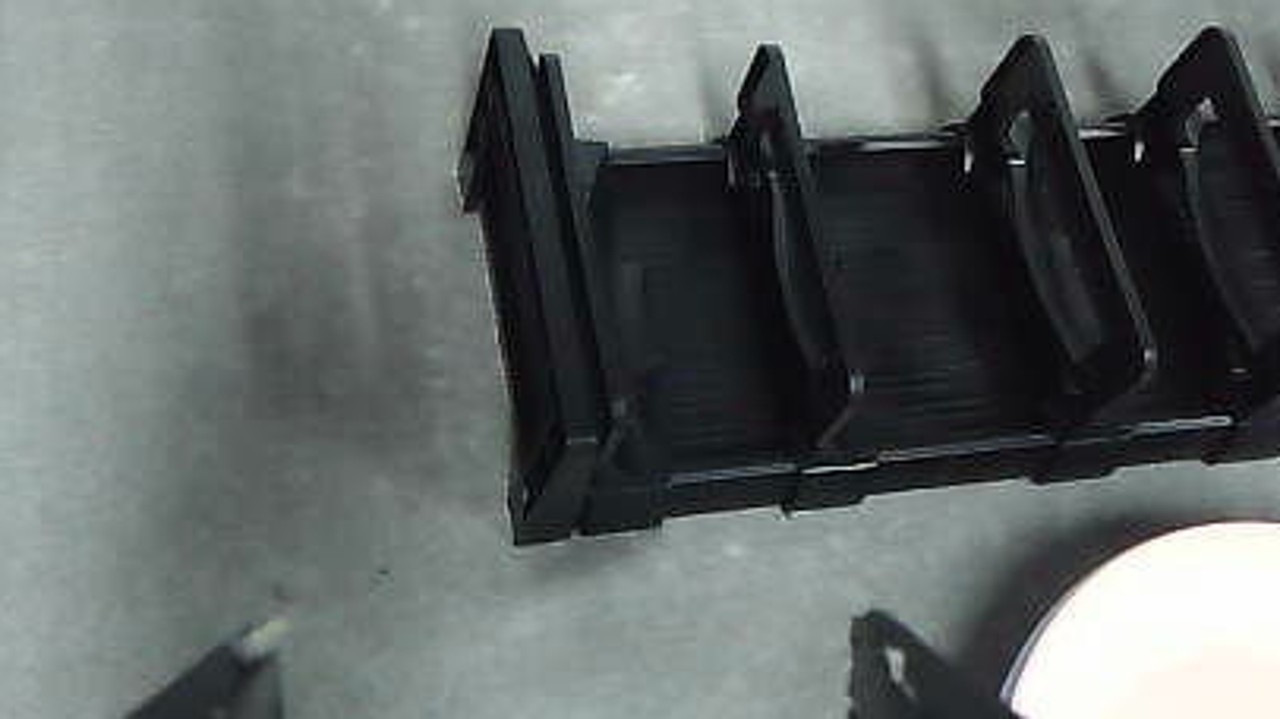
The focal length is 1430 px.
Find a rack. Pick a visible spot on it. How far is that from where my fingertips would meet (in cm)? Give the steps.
Where the fingertips would meet: at (580, 664), depth: about 12.3 cm
Rack: at (767, 316), depth: about 43.0 cm
Ahead = object depth - fingertip depth = 43.0 - 12.3 = 30.7 cm
Right of the fingertips: about 5.9 cm
Down from the fingertips: about -3.1 cm
Total distance = sqrt(ahead^2 + right^2 + down^2) = sqrt(30.7^2 + 5.9^2 + (-3.1)^2) = 31.4 cm
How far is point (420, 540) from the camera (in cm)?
39.6
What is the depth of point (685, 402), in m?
0.42
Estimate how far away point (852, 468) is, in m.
0.41
